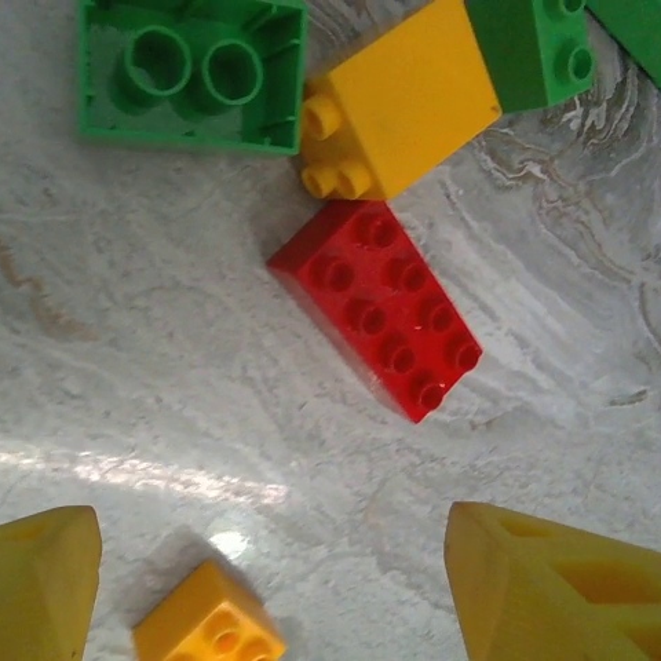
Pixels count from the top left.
To crop this photo so the green brick near (190, 75) is cut out but the yellow brick near (411, 97) stays in, which side should be trimmed: right or left? left
If you cropped inward from the left edge of this photo, which would be cut off first, the yellow brick near (411, 97) or the green brick near (190, 75)? the green brick
